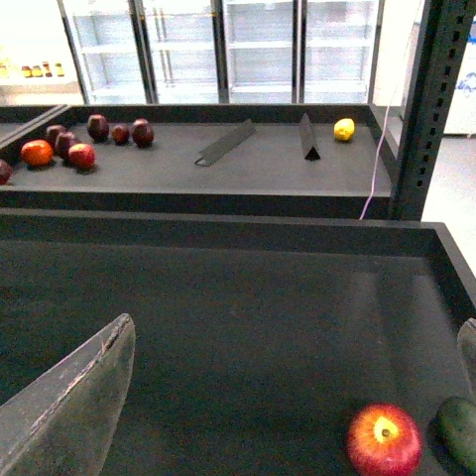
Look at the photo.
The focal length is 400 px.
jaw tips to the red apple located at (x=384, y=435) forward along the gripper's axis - 7 in.
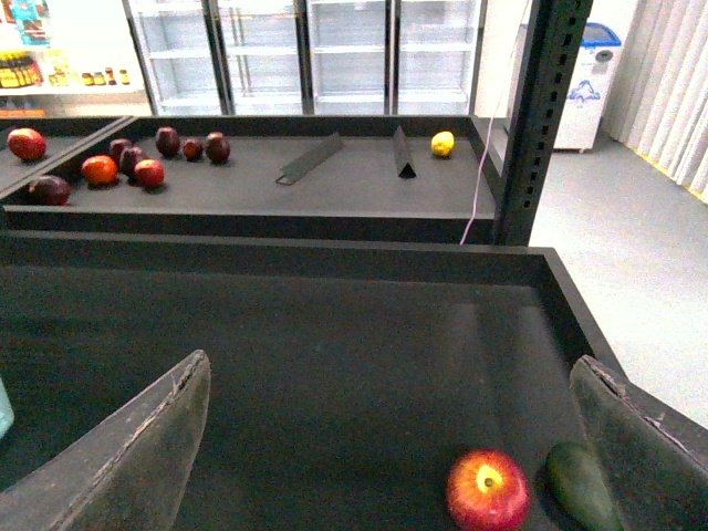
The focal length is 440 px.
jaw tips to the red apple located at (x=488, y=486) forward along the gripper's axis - 7 in.
